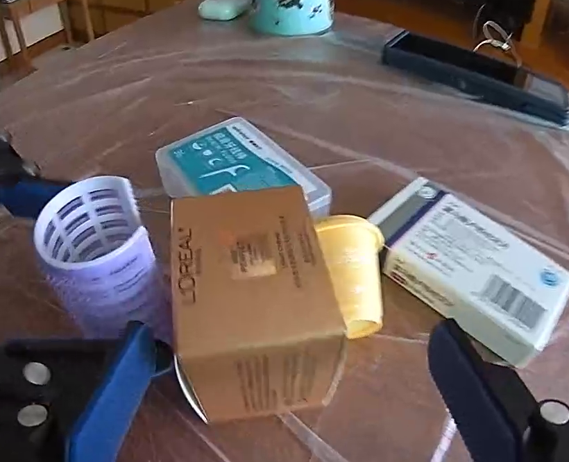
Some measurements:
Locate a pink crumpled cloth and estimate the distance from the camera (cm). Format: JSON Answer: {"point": null, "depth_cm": null}
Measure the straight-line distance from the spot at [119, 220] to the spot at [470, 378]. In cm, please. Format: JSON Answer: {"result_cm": 11.1}
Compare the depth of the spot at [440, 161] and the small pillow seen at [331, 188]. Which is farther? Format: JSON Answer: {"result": null}
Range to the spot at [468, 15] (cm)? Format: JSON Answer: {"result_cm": 119.9}
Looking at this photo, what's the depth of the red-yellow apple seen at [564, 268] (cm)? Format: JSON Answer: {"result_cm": null}
